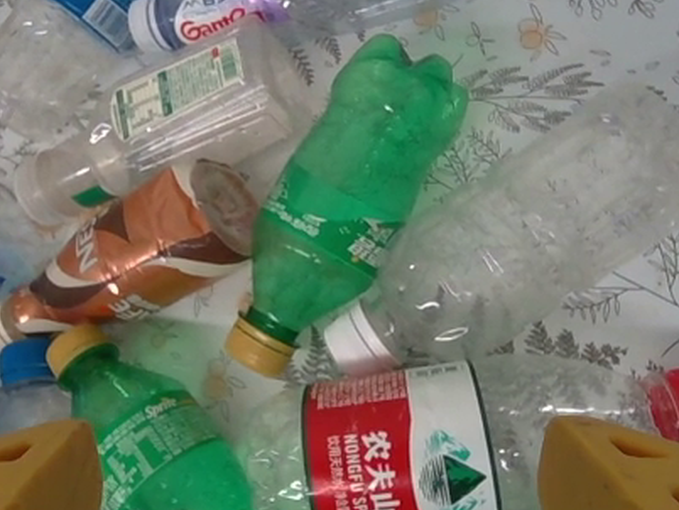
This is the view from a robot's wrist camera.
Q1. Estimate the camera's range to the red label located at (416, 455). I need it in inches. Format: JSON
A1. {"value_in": 9.3}

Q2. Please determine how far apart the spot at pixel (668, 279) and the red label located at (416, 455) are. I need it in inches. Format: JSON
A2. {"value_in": 5.4}

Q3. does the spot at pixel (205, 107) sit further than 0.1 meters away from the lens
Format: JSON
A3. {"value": true}

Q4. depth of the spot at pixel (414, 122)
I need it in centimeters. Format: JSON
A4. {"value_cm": 28.7}

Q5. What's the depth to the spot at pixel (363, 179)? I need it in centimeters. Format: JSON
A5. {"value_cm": 28.3}

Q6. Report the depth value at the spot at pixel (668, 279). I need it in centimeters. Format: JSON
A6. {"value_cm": 28.7}

